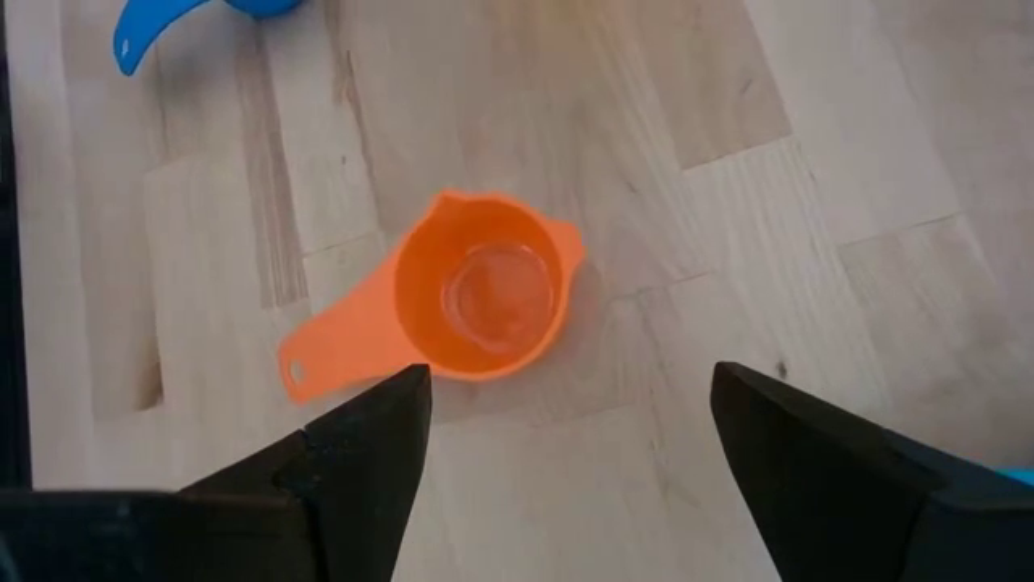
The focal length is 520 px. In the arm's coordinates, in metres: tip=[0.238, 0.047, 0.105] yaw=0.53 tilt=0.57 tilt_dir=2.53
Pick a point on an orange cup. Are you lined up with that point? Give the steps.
Orange cup: pixel (482, 307)
Going straight down, the gripper lands at: (618, 379)
Gap right in the picture ≈ -0.059 m
Gap up in the picture ≈ 0.032 m
Picture right, in the arm's axes = (cos(yaw), sin(yaw)) = (cos(0.53), sin(0.53)) = (0.863, 0.506)
Picture up, in the arm's axes = (-sin(yaw), cos(yaw)) = (-0.506, 0.863)
Move = gap right × picture right + gap up × picture up = -0.059 × (0.863, 0.506) + 0.032 × (-0.506, 0.863) = (-0.067, -0.002) m
Goal = tip + move = (0.238, 0.047) + (-0.067, -0.002) = (0.171, 0.045) m
Distance to move = √((-0.067)² + (-0.002)²) = 0.067 m
Lined up (within 0.02 m)? 0.067 ≥ 0.02, so no
